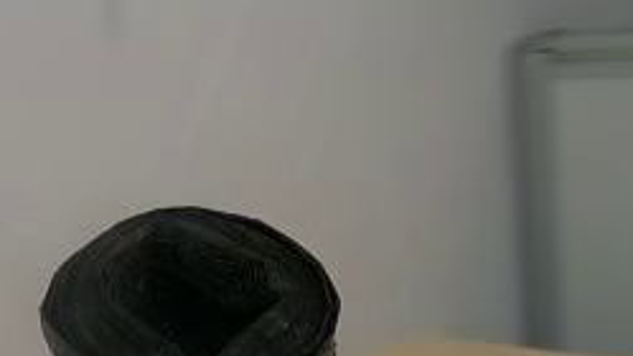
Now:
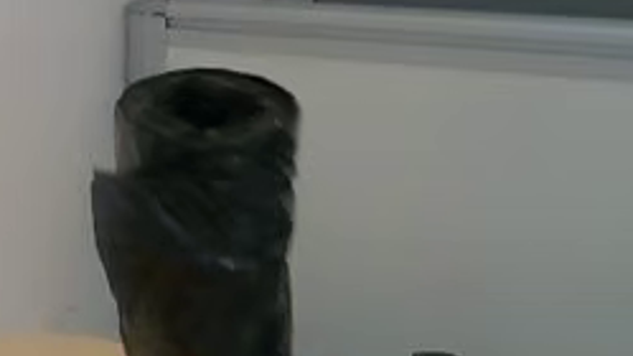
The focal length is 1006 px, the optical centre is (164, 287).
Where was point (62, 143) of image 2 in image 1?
[459, 176]
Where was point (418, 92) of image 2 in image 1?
out of view
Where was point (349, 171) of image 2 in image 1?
out of view
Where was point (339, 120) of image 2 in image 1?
out of view
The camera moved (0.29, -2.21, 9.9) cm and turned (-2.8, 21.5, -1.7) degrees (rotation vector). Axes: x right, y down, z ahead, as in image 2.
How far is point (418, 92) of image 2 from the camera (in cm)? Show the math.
Same point in image 1: out of view, so can't triangulate
Estimated depth ≈ 68.9 cm
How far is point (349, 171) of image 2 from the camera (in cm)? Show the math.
Same point in image 1: out of view, so can't triangulate
Estimated depth ≈ 73.1 cm
